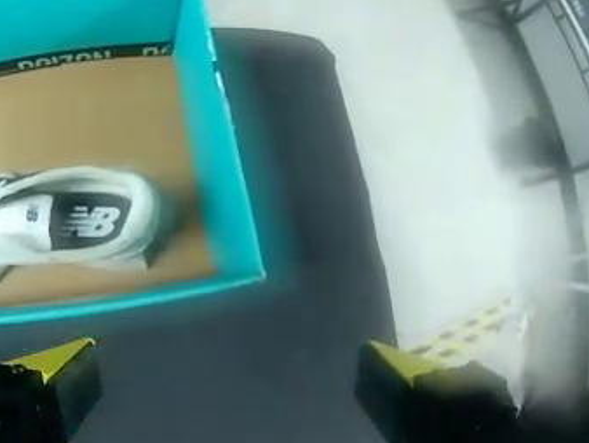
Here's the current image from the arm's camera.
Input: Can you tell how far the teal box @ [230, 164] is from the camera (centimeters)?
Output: 26.2 centimeters or so.
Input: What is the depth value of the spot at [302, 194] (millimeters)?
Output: Roughly 439 millimeters from the viewpoint.
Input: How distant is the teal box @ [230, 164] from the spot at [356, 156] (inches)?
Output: Roughly 10.1 inches in a straight line.
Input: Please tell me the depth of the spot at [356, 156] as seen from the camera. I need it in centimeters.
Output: Looks like 48.0 centimeters.
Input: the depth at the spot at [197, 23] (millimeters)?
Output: 275 millimeters.
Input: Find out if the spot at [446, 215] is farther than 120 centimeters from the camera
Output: yes
